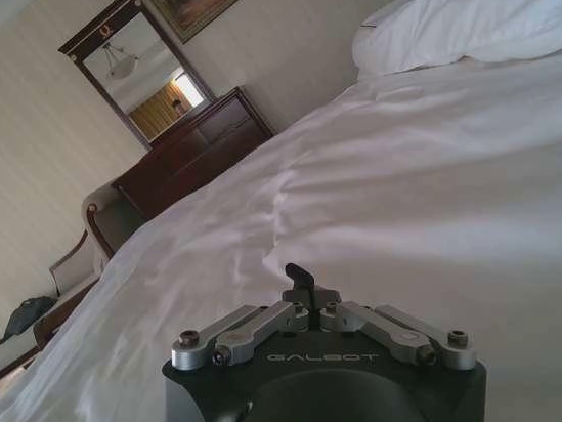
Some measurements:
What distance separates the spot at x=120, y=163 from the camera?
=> 333.6 cm.
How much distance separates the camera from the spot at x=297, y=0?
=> 298.2 cm.
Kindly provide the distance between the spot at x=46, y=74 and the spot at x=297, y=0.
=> 201.6 cm.
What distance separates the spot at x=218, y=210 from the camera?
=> 85.8 cm.
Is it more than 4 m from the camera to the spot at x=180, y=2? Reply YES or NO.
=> NO.
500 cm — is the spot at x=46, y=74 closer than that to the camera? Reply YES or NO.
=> YES.
